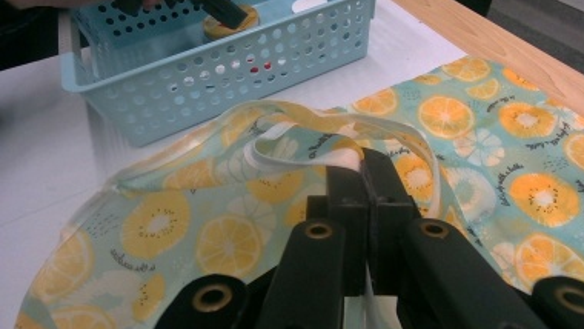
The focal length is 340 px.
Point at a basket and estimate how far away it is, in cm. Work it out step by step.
Pixel: (159, 79)
Opposite edges: (65, 89), (374, 6)
Span in the image = sqrt((374 - 65)^2 + (89 - 6)^2) = 320 px
True span: about 27.9 cm
Depth = focal length * true span / span in the image = 340 * 27.9 / 320 = 29.6 cm
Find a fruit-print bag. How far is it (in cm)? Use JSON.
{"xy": [192, 216], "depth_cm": 25.9}
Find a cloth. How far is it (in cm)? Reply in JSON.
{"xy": [512, 169], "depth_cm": 27.2}
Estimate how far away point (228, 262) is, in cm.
24.3
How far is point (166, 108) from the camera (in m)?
0.305
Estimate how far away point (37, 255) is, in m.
0.263
